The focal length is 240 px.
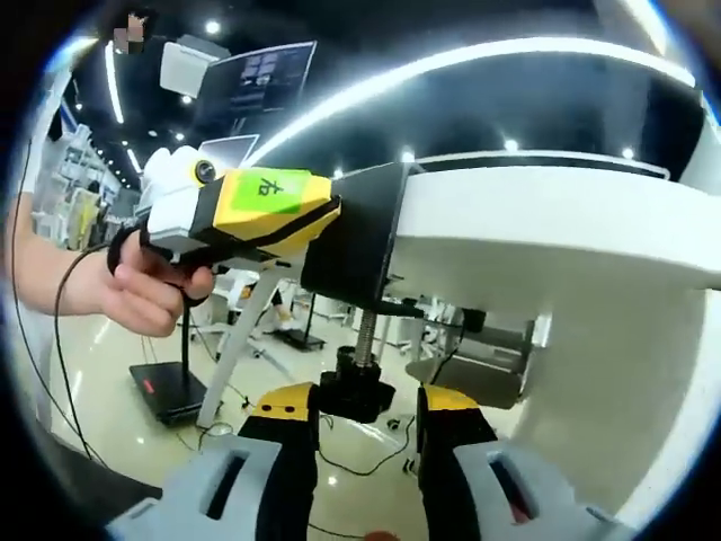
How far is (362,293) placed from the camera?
8.0 centimetres

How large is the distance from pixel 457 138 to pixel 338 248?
11.125ft

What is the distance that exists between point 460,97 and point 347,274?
2.949 metres

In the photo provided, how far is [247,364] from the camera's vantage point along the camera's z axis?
1.291 m

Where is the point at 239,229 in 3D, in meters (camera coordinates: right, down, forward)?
(-0.050, -0.016, 0.080)

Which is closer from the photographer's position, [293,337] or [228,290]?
[228,290]

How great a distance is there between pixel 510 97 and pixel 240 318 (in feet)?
9.921

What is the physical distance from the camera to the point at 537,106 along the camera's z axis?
1670 millimetres

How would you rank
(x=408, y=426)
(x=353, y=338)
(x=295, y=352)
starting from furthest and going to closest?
(x=353, y=338)
(x=295, y=352)
(x=408, y=426)

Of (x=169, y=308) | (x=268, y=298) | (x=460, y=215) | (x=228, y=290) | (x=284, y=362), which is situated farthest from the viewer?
(x=284, y=362)

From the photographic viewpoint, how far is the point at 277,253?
0.108 meters

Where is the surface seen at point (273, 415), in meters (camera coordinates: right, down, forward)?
(-0.037, 0.054, 0.072)

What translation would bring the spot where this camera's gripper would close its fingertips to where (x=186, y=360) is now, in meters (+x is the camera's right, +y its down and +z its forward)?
(-0.805, 0.327, 0.614)

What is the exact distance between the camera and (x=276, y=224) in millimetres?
84

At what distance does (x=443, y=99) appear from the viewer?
2.140 m

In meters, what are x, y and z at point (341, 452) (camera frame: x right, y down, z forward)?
(-0.118, 0.733, 0.753)

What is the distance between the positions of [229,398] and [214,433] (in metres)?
0.281

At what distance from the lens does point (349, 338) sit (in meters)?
2.535

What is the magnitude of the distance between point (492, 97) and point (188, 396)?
3419 millimetres

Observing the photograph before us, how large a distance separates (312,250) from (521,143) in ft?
11.341

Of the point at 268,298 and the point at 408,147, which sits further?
the point at 408,147

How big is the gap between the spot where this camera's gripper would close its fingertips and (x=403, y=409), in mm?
1345

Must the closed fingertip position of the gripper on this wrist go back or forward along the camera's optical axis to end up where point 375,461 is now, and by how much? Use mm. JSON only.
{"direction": "forward", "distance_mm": 600}

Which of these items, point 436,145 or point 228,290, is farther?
point 436,145

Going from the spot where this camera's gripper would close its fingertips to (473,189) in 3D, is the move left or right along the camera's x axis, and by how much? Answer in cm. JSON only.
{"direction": "right", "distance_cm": 2.1}

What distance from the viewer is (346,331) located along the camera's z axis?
2.784m

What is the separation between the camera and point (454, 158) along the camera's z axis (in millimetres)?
2961
